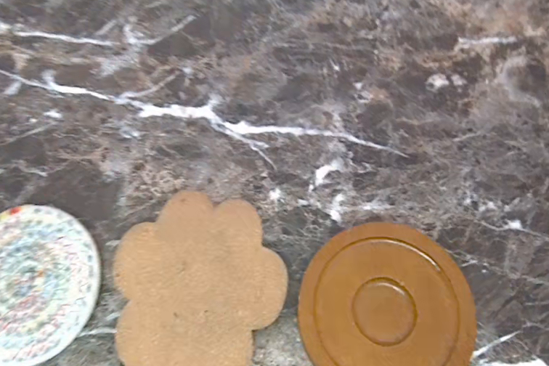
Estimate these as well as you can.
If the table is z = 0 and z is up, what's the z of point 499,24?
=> 0.0 cm
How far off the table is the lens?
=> 32.3 cm
